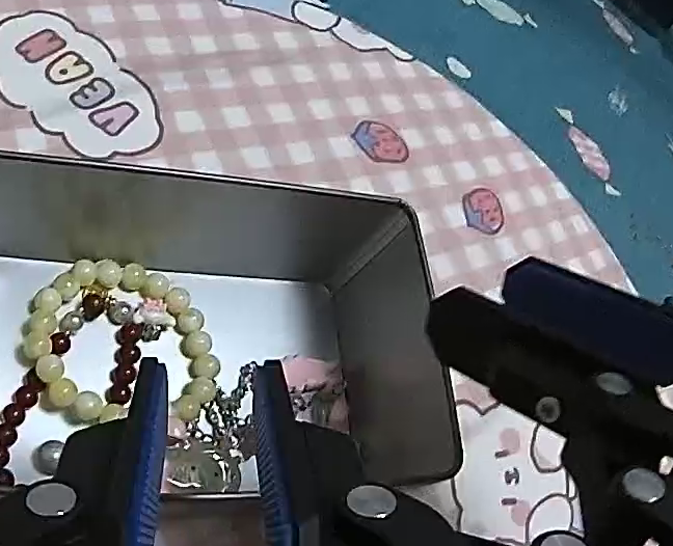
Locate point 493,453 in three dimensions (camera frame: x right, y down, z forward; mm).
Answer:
(72, 80, 272)

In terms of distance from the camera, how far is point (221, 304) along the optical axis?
9.54 inches

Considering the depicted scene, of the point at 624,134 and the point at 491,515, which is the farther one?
the point at 624,134

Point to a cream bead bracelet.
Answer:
(43, 320)

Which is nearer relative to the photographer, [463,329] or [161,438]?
[161,438]

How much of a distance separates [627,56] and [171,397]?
4.274ft

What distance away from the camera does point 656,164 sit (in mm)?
1029

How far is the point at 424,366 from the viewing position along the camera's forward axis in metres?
0.20

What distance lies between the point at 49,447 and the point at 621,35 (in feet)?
4.64

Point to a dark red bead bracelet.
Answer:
[18, 410]

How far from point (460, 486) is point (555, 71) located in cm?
93.4

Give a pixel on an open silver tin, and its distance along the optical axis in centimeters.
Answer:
[188, 216], 20.3 centimeters

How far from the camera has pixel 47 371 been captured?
0.616 ft

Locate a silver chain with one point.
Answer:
(209, 444)

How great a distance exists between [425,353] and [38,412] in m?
0.13

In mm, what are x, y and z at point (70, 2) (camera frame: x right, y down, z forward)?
(-129, -134, 276)

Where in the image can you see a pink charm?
(313, 382)

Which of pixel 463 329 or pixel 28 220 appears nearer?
pixel 463 329

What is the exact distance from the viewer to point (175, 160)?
26.4 cm

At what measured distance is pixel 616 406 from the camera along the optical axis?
102 millimetres

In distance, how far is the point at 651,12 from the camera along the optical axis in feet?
4.24

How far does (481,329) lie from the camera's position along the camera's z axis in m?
0.14
